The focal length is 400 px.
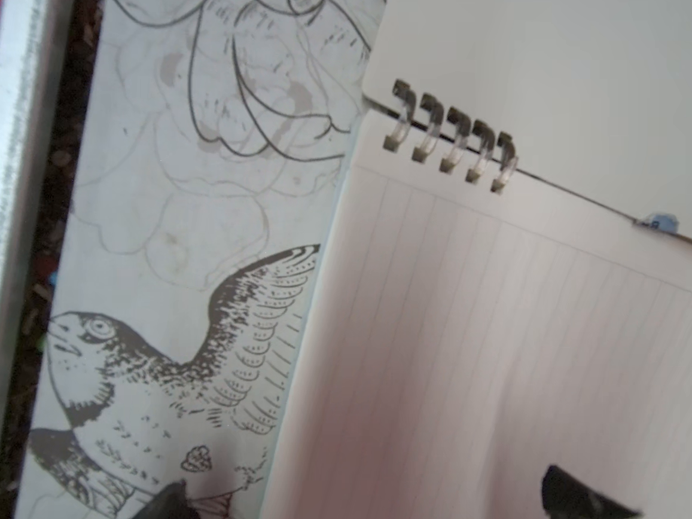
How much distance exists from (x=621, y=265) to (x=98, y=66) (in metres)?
0.18

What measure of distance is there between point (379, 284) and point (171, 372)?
0.221 ft

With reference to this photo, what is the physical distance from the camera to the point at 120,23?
110 mm

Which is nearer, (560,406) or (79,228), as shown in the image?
(79,228)

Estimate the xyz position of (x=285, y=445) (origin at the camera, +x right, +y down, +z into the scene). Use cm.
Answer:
(-1.9, 5.6, 12.9)

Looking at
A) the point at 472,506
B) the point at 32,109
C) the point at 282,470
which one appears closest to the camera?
the point at 32,109

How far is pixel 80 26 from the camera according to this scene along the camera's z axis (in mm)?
111

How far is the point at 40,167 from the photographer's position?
4.34 inches

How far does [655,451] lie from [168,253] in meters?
0.21

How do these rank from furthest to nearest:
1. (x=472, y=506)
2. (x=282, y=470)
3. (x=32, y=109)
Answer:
(x=472, y=506)
(x=282, y=470)
(x=32, y=109)

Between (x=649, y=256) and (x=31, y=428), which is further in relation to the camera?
(x=649, y=256)

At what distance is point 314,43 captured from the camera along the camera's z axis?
12.3 centimetres

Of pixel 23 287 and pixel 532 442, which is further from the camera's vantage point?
pixel 532 442

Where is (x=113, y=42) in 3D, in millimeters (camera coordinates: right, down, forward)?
(-60, -52, 110)

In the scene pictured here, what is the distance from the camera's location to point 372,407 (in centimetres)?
13.6

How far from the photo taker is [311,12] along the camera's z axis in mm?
122

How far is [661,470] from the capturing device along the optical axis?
0.555ft

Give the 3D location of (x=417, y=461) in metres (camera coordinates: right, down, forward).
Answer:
(0.026, 0.069, 0.143)

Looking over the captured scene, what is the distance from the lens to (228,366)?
123 millimetres

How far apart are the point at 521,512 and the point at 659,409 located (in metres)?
0.07

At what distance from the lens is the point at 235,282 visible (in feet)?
0.40

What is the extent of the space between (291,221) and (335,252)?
16 millimetres

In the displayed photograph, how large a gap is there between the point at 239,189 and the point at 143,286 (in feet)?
0.12
